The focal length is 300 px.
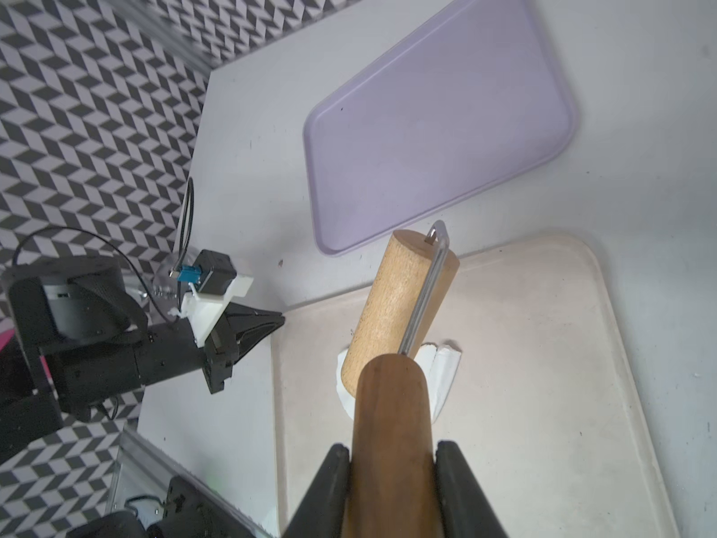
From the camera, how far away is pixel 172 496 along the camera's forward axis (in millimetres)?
461

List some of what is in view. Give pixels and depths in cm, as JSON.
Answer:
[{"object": "dough", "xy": [441, 377], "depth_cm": 28.3}]

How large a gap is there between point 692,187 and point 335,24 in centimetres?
47.4

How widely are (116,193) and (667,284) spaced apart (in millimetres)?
801

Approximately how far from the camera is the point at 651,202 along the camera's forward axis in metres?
0.228

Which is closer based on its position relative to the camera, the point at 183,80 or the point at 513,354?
the point at 513,354

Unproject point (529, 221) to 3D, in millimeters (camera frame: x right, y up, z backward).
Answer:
(155, 40, -271)

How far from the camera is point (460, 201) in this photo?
0.308 metres

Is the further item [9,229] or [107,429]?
[107,429]

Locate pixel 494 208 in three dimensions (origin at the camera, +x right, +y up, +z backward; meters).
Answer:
(0.131, 0.054, -0.289)

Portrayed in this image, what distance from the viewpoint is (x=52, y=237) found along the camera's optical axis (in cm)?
53.4

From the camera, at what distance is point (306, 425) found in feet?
1.187

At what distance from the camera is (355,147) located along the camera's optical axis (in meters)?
0.395

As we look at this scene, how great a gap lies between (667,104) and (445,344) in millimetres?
254

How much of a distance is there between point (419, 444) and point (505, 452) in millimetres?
223

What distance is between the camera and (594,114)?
0.261 meters

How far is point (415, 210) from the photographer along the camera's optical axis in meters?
0.332

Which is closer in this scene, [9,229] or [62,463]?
[9,229]
